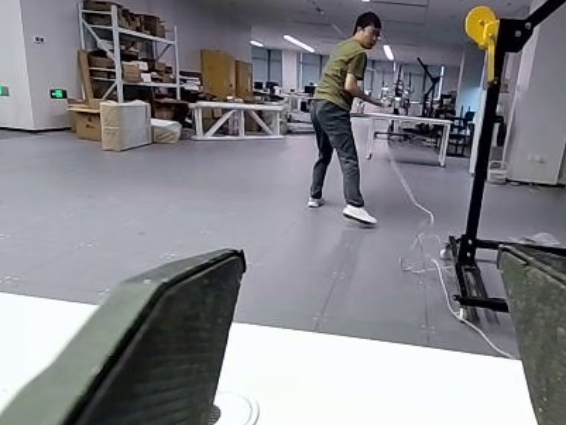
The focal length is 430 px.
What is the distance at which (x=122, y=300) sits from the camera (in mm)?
72

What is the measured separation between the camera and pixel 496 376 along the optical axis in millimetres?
366

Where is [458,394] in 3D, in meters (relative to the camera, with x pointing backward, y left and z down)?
(-0.345, -0.151, 0.159)

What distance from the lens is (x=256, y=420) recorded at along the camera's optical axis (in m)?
0.328

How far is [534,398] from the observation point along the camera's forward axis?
0.239 ft

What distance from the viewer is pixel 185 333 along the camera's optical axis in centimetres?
7.8

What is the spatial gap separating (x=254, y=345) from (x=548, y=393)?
377 mm

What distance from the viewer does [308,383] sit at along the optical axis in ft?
1.198

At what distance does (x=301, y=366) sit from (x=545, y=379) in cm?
34.1

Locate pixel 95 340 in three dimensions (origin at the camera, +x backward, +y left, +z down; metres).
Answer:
(-0.065, 0.026, 0.018)

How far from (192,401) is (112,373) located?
0.023 metres

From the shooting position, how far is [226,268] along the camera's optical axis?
9.5 cm

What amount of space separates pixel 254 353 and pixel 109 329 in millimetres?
364

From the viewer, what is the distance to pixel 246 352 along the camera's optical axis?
1.348 feet

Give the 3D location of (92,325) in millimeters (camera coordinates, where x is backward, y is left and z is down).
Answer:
(-68, 27, 17)

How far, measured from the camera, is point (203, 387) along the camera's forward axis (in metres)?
0.084
